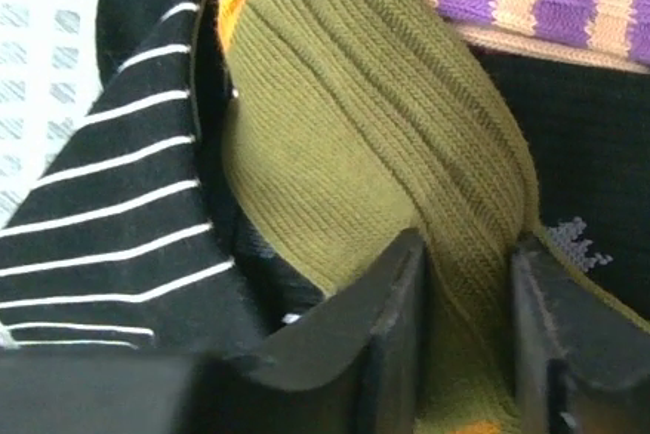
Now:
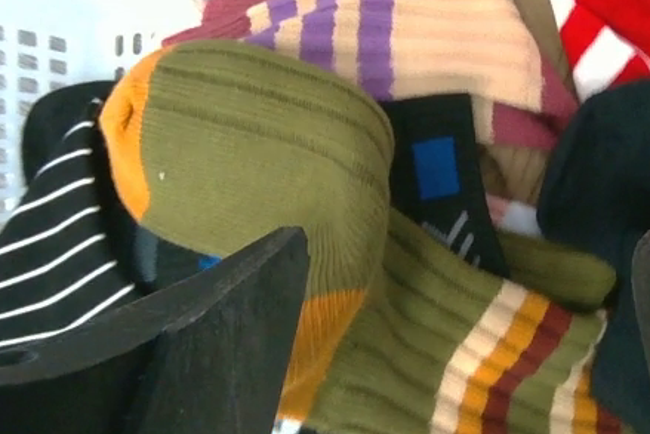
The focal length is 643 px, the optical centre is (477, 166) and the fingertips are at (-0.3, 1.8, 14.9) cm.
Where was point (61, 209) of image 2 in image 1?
[144, 130]
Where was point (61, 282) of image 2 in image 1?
[139, 233]
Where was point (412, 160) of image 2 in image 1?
out of view
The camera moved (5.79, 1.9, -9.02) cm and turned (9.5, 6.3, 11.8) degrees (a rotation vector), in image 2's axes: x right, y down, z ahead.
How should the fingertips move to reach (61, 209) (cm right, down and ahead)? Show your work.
Match in image 1: (144, 130)
Lens distortion: small
Without the rotation = (144, 130) rotated by (-9.5, -6.3, -11.8) degrees = (54, 320)
Shift in y = 320 - 209 = 111 px
Pixels from centre = 320 - 166 = 154 px
Depth = (focal length * move down - pixels from centre * move ahead) / shift = (643 * 1.9 - 154 * (-9.02)) / 111 = (1221.7 - (-1389.08)) / 111 = 2610.78 / 111 = 23.5 cm
Right of the camera: about -15.4 cm
Down from the camera: about 1.6 cm
Offset = (right, down, depth) - fingertips = (-15.4, 1.6, 23.5) - (-0.3, 1.8, 14.9) = (-15.1, -0.2, 8.6) cm
Would closing now pinch that exact spot? no
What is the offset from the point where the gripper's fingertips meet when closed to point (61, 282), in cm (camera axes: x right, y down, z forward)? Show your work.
Match in image 1: (139, 233)
Lens distortion: small
Without the rotation = (139, 233) rotated by (-9.5, -6.3, -11.8) degrees = (61, 436)
Shift in y = 436 - 282 = 154 px
Pixels from centre = 436 - 166 = 270 px
Depth = (focal length * move down - pixels from centre * move ahead) / shift = (643 * 1.9 - 270 * (-9.02)) / 154 = (1221.7 - (-2435.4)) / 154 = 3657.1 / 154 = 23.7 cm
Right of the camera: about -15.5 cm
Down from the camera: about 4.3 cm
Offset = (right, down, depth) - fingertips = (-15.5, 4.3, 23.7) - (-0.3, 1.8, 14.9) = (-15.2, 2.5, 8.8) cm
Would closing now pinch that exact spot? no
